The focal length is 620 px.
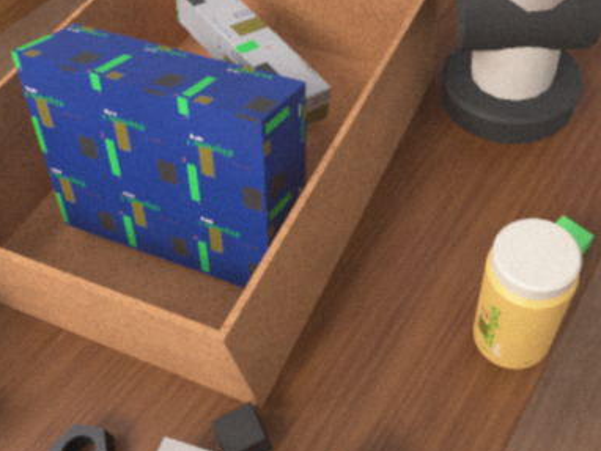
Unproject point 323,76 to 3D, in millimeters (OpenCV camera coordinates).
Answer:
(26, -165, 685)

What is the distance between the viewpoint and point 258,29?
574 mm

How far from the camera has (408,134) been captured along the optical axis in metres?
0.62

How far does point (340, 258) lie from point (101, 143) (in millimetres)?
214

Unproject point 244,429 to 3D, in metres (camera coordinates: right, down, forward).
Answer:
(-0.038, 0.143, 0.437)

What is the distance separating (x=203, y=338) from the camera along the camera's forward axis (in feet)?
1.29

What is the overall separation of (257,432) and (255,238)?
0.14 meters

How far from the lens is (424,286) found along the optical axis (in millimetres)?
516

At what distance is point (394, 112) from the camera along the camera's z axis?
56.9 cm

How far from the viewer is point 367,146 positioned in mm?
526

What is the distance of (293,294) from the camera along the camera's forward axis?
0.47 meters

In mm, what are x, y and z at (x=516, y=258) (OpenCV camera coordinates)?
(137, 21, 378)

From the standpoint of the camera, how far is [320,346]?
49.9cm

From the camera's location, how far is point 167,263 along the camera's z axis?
565mm
